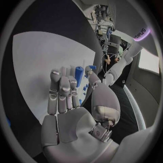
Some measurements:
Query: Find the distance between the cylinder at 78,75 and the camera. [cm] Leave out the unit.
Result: 16.2
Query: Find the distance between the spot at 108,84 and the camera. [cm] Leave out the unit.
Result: 36.0
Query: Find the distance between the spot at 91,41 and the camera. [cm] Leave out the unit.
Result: 21.4
